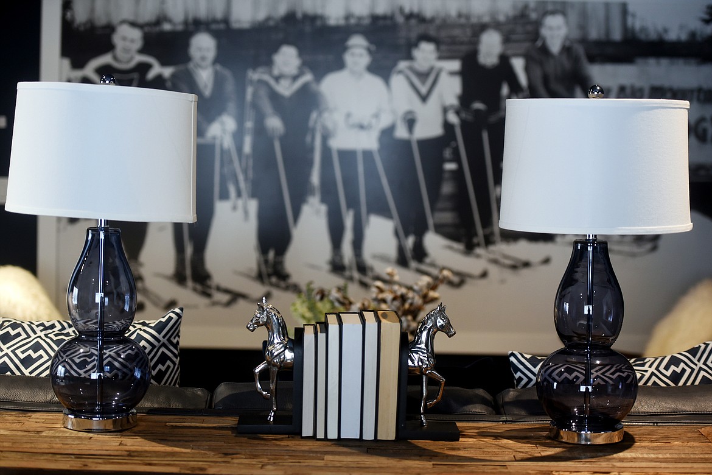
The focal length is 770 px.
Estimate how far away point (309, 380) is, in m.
1.425
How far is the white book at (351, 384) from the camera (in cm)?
142.4
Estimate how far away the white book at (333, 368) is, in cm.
142.3
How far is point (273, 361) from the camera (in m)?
1.466
